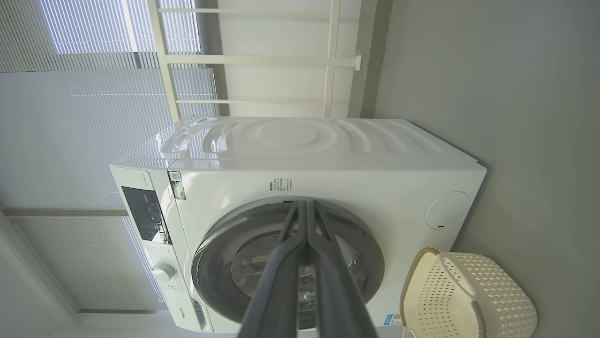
Relative to the camera, the surface at (419, 49) sits at a depth of 31 inches.
Between the surface at (536, 140) and the surface at (168, 226), the object deeper in the scene is the surface at (168, 226).
The surface at (169, 209) and the surface at (147, 126) differ in depth, and the closer of them is the surface at (169, 209).
Out of the surface at (402, 276) and the surface at (183, 106), closest to the camera is the surface at (402, 276).
